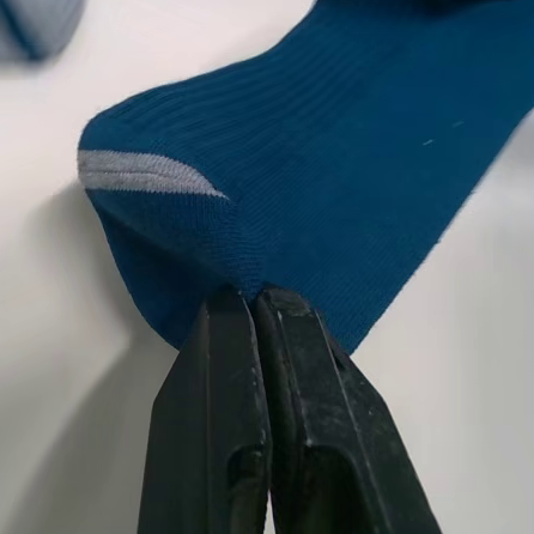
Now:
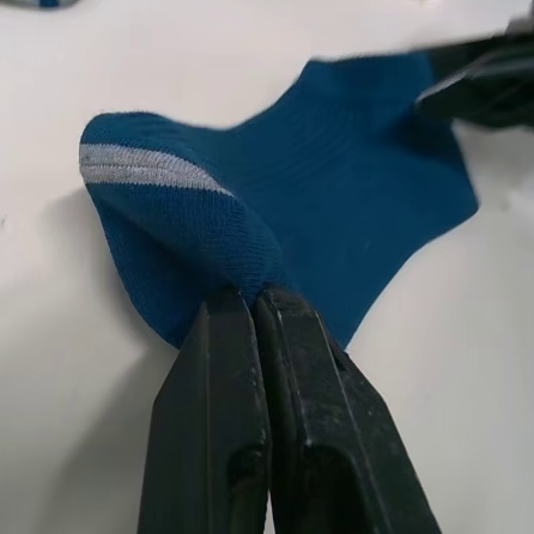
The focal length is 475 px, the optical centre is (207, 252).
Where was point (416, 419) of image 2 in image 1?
[474, 484]
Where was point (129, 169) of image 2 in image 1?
moved
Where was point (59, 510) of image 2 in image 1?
out of view
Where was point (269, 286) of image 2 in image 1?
on the gripper
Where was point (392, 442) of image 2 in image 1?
on the gripper
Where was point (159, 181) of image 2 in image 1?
moved
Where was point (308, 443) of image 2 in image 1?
on the gripper
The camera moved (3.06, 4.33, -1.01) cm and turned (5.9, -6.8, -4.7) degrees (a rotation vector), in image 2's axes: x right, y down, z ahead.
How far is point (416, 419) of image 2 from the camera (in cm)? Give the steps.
In image 1: (474, 484)
Lens distortion: small
Corrected for the turn = (474, 484) rotated by (-5.9, 6.8, 4.7) degrees = (549, 598)
Parallax in y = 598 - 419 = 179 px
Pixels from centre = 598 - 252 = 346 px
Depth = (focal length * move down - pixels from centre * move ahead) / parallax = (475 * 4.33 - 346 * (-1.01)) / 179 = (2056.75 - (-349.46)) / 179 = 2406.21 / 179 = 13.4 cm
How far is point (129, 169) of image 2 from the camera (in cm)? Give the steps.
In image 1: it moved, so can't triangulate
Estimated depth: about 10.2 cm
